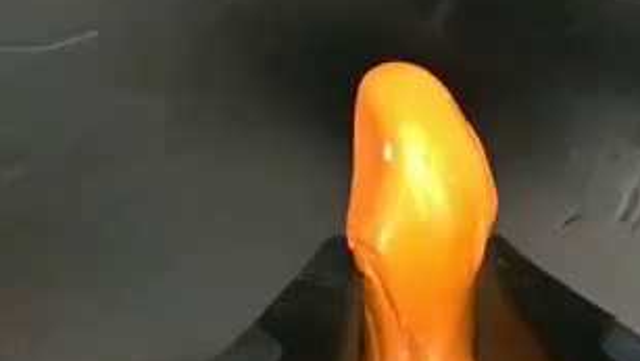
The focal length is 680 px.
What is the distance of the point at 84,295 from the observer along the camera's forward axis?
152 millimetres

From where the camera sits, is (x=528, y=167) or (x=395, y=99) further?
(x=528, y=167)

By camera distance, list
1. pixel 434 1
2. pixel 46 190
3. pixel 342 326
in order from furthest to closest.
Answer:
pixel 46 190 → pixel 434 1 → pixel 342 326

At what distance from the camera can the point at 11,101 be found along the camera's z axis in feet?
0.444

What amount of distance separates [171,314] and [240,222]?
0.029 meters

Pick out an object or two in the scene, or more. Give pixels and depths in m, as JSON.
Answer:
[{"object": "carrot", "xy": [417, 257], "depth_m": 0.088}]

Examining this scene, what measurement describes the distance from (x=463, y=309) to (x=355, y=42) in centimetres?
5.0

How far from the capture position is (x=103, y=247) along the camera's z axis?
0.477 feet

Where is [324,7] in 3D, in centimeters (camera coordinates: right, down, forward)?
(0.1, -2.9, 11.5)

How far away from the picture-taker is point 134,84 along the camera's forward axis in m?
0.129

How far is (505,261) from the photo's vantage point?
0.306 feet

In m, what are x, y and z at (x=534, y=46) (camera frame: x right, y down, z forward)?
(0.036, -0.022, 0.111)

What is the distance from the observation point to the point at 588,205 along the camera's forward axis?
0.120 meters

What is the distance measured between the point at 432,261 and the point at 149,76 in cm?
6.7

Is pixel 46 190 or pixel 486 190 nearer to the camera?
pixel 486 190

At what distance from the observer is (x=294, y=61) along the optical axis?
0.395ft

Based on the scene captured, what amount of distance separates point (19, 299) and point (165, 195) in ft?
0.155

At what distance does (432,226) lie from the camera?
3.42 inches
